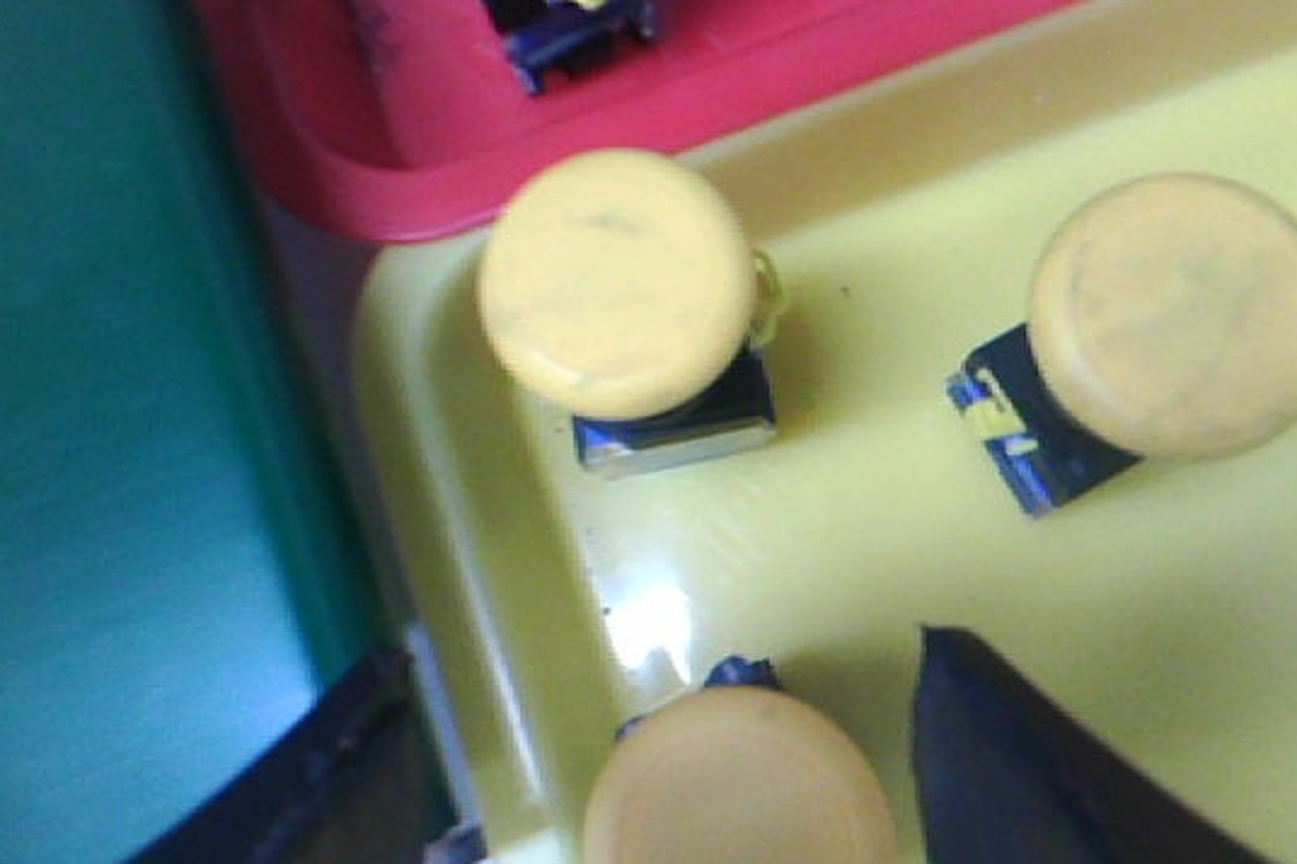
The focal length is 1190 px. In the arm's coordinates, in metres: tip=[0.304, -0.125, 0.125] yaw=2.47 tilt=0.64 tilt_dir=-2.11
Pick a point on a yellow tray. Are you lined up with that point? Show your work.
Yellow tray: at (1232, 615)
Going straight down, the gripper lands at: (713, 734)
Error right in the image ~ 0.089 m
Error up in the image ~ 0.020 m
Image right, in the arm's axes = (cos(yaw), sin(yaw)) = (cos(2.47), sin(2.47)) = (-0.783, 0.622)
Image up, in the arm's axes = (-sin(yaw), cos(yaw)) = (-0.622, -0.783)
Move = error right * image right + error up * image up = 0.089 * (-0.783, 0.622) + 0.020 * (-0.622, -0.783) = (-0.082, 0.040) m
Target = tip + move = (0.304, -0.125) + (-0.082, 0.040) = (0.222, -0.085) m
Length of the move = sqrt((-0.082)**2 + 0.040**2) = 0.091 m
Lined up (within 0.02 m)? 0.091 >= 0.02, so no
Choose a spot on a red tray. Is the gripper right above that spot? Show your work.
Red tray: at (388, 124)
Going straight down, the gripper lands at: (713, 734)
Error right in the image ~ -0.069 m
Error up in the image ~ 0.125 m
Image right, in the arm's axes = (cos(yaw), sin(yaw)) = (cos(2.47), sin(2.47)) = (-0.783, 0.622)
Image up, in the arm's axes = (-sin(yaw), cos(yaw)) = (-0.622, -0.783)
Move = error right * image right + error up * image up = -0.069 * (-0.783, 0.622) + 0.125 * (-0.622, -0.783) = (-0.024, -0.141) m
Target = tip + move = (0.304, -0.125) + (-0.024, -0.141) = (0.280, -0.266) m
Length of the move = sqrt((-0.024)**2 + (-0.141)**2) = 0.143 m
Lined up (within 0.02 m)? 0.143 >= 0.02, so no
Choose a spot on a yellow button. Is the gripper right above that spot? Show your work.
Yellow button: at (1184, 301)
Going straight down, the gripper lands at: (713, 734)
Error right in the image ~ 0.062 m
Error up in the image ~ 0.053 m
Image right, in the arm's axes = (cos(yaw), sin(yaw)) = (cos(2.47), sin(2.47)) = (-0.783, 0.622)
Image up, in the arm's axes = (-sin(yaw), cos(yaw)) = (-0.622, -0.783)
Move = error right * image right + error up * image up = 0.062 * (-0.783, 0.622) + 0.053 * (-0.622, -0.783) = (-0.082, -0.003) m
Target = tip + move = (0.304, -0.125) + (-0.082, -0.003) = (0.222, -0.128) m
Length of the move = sqrt((-0.082)**2 + (-0.003)**2) = 0.082 m
Lined up (within 0.02 m)? 0.082 >= 0.02, so no
